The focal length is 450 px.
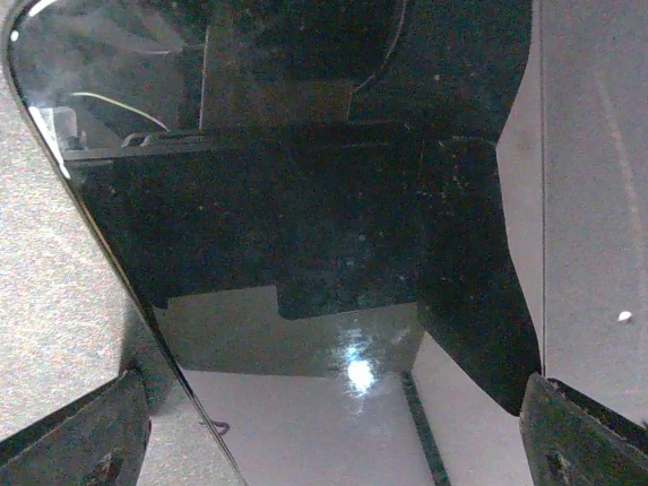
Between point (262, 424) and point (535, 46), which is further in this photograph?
point (262, 424)

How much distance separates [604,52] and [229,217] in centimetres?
7.1

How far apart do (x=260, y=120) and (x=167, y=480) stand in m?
0.092

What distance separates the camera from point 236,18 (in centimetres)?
6.5

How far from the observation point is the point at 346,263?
3.39 inches

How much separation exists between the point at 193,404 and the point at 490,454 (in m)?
0.079

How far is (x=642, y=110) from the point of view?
79 millimetres

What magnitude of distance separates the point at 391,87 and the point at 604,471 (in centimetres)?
6.8

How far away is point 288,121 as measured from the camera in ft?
0.238

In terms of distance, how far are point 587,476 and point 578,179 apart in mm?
53

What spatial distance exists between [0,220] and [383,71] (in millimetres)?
70

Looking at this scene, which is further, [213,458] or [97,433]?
[213,458]

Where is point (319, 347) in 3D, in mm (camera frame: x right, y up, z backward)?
(-1, -22, -95)

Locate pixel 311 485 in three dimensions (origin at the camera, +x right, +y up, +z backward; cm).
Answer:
(-0.3, -6.4, -11.6)

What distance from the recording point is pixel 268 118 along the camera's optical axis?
0.072 metres

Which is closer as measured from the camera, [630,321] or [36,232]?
[36,232]

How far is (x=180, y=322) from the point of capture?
8.9cm

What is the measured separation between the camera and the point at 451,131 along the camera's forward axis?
0.077 metres

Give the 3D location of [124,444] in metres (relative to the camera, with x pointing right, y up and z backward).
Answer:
(-0.039, -0.039, -0.086)

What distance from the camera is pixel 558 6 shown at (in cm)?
7.0

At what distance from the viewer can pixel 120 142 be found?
71 mm
